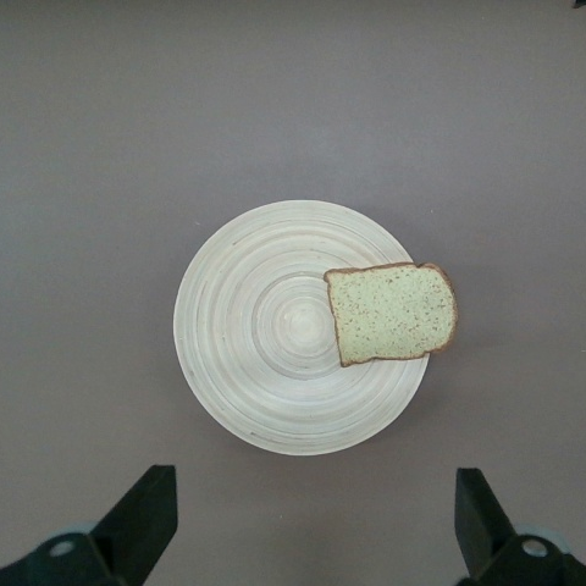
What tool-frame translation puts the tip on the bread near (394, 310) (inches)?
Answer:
right 2.4 inches, then up 0.6 inches, then forward 14.5 inches
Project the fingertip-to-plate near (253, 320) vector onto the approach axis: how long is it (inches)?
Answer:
16.1 inches
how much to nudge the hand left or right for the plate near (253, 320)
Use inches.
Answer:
left 4.1 inches
